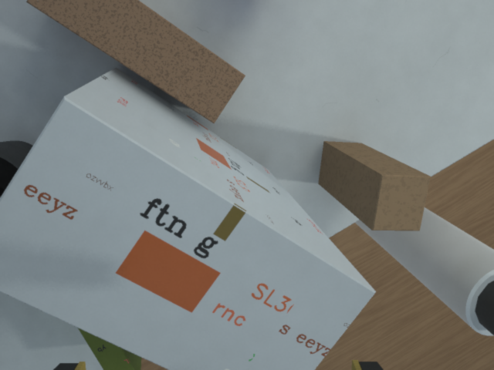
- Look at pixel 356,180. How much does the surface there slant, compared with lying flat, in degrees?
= 90
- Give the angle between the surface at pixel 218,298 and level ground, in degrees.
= 0
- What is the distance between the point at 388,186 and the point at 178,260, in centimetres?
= 19.3
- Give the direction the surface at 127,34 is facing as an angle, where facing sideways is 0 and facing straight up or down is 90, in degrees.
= 90
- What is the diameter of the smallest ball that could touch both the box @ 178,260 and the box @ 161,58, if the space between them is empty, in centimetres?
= 1.0
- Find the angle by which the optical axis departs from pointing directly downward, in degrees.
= 20
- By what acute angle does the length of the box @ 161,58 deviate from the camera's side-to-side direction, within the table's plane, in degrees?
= 35
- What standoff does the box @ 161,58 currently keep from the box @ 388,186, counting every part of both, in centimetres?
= 11.2
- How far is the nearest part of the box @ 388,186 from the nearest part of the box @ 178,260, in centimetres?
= 5.3
